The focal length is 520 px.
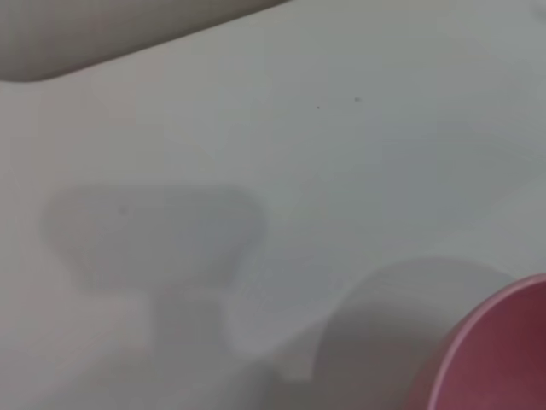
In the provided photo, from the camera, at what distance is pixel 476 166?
286 mm

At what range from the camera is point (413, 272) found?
254 millimetres

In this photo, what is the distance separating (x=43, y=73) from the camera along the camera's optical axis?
0.304 metres

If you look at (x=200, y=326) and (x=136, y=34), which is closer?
(x=200, y=326)

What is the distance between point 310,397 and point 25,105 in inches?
7.88

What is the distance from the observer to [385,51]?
0.315 meters

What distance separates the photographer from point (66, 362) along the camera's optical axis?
21.8 cm

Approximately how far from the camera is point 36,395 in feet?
0.692

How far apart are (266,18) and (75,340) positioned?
0.211 meters

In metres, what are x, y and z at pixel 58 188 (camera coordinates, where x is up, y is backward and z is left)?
(0.009, -0.251, 0.100)

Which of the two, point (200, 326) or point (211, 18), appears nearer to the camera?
point (200, 326)

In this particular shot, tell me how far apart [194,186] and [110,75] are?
0.266 ft

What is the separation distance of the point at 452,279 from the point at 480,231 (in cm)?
3.3

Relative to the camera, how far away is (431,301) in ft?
0.817

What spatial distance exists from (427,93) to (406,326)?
0.457ft

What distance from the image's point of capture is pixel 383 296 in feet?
0.811

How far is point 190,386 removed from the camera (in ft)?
0.720

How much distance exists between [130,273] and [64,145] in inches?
2.99

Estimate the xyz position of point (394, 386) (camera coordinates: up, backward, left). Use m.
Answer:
(-0.079, -0.230, -0.056)

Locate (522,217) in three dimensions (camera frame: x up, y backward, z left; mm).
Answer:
(-5, -275, -134)

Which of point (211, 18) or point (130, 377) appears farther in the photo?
point (211, 18)
